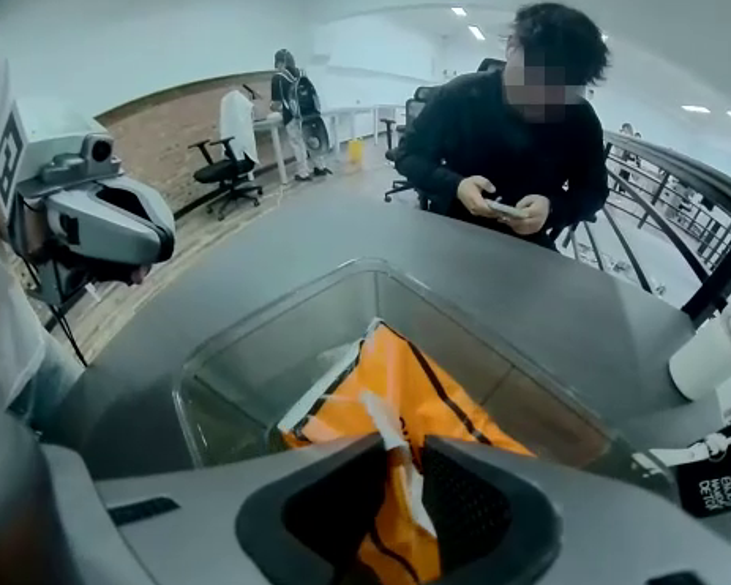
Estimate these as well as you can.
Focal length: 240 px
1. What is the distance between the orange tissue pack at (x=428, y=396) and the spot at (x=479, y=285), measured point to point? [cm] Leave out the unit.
19.3
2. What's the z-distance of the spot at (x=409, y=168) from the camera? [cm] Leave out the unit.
66.4
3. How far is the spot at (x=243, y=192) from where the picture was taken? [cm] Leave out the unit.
255.8
